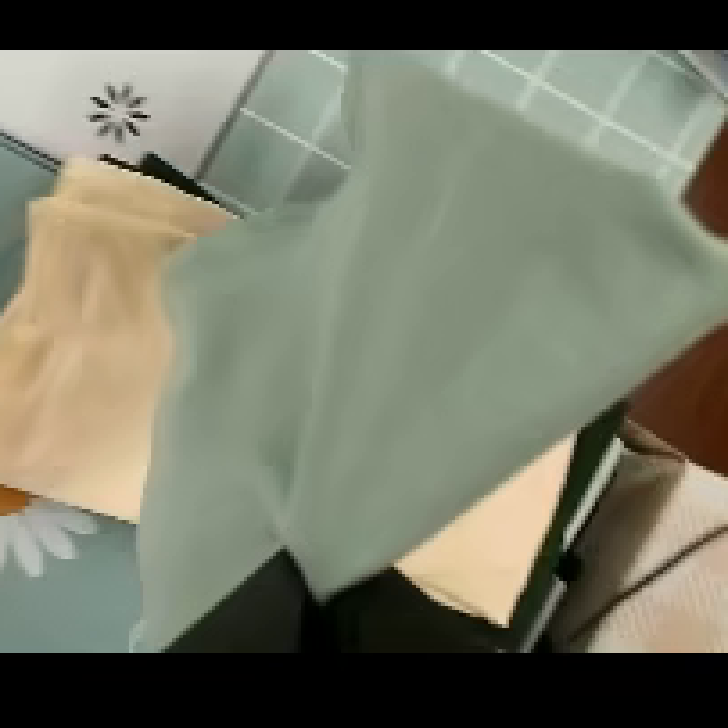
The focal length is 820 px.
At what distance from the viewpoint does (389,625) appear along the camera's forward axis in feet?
0.464

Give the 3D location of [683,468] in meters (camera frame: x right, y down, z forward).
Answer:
(0.227, 0.075, 0.599)

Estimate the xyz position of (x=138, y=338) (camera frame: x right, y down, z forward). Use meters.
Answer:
(-0.135, -0.015, 0.487)

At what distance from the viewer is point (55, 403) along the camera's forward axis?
1.580 ft

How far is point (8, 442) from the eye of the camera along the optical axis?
1.581 ft

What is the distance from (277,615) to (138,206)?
388 mm

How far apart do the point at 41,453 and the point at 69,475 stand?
2.3cm

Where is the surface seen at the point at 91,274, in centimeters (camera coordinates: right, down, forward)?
(-15.7, -5.2, 46.7)

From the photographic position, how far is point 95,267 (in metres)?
0.466

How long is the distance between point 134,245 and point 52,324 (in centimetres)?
6.7

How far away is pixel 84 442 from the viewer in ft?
1.623

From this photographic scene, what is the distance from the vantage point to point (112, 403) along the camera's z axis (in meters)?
0.493

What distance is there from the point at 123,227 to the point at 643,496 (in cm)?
40.1

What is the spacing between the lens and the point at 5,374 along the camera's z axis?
468mm

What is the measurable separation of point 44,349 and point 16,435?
0.056m

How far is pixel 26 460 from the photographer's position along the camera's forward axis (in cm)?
48.9

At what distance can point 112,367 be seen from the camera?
1.602ft
